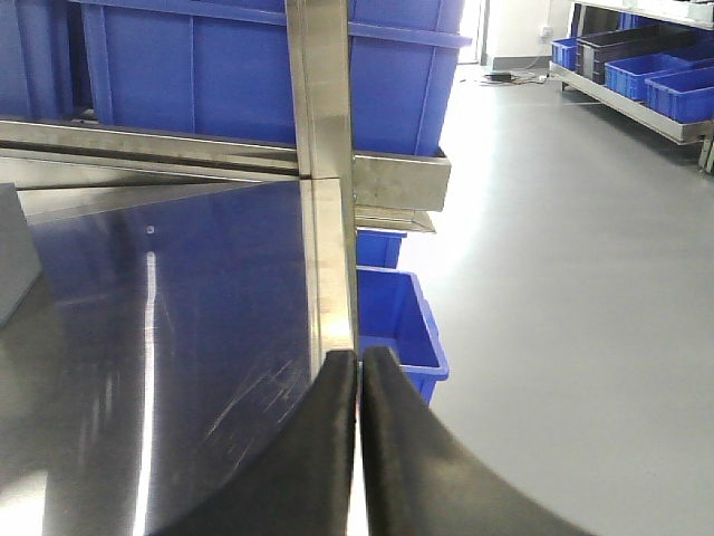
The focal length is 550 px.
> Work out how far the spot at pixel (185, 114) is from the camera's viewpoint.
71.3 cm
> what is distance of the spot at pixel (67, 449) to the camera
29.4 cm
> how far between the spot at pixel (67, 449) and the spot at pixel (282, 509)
28.4 cm
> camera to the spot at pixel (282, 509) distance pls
6.2 cm
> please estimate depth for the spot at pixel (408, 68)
69.8 cm
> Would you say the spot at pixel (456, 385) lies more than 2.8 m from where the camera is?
no
